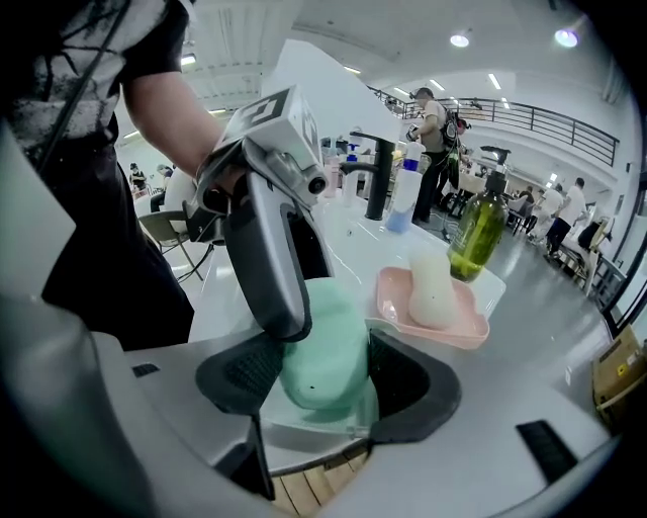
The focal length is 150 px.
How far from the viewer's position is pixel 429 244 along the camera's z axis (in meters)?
0.25

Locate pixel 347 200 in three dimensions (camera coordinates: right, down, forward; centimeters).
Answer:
(6.3, -15.4, 42.8)

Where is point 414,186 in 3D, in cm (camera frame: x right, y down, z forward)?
(16.1, -12.1, 23.9)

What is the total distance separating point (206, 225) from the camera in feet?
0.36

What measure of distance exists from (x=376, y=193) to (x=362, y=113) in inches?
185.01

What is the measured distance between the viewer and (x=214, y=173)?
8.1cm

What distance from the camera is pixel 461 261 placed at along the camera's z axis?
0.18 m

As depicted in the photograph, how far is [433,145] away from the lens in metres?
1.16

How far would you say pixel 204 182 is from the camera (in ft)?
0.27

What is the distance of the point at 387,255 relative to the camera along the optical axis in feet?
0.76

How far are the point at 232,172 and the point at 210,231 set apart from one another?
60 millimetres

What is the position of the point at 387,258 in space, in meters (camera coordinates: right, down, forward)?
(0.096, 0.007, 0.225)

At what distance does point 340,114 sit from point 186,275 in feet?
14.18

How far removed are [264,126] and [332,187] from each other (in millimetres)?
437

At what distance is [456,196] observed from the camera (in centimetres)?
194.2

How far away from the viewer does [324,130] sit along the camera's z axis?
2.94m
